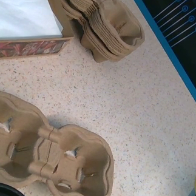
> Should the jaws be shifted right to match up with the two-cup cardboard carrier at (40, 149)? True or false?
false
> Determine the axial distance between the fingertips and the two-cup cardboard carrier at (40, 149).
approx. 15.6 cm
